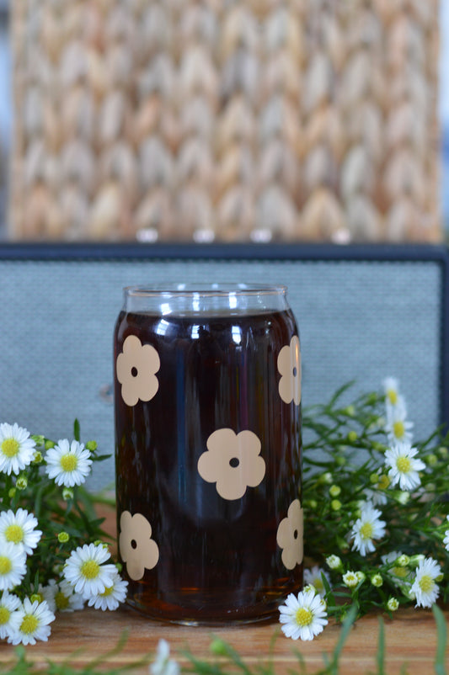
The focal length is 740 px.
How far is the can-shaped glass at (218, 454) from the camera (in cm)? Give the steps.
Edge pixels: (206, 287), (210, 624)
Actual size: about 16.4 cm
Size in pixels = sqrt((210 - 206)^2 + (624 - 287)^2) = 337 px
Depth = focal length * actual size / size in pixels = 740 * 16.4 / 337 = 36.0 cm
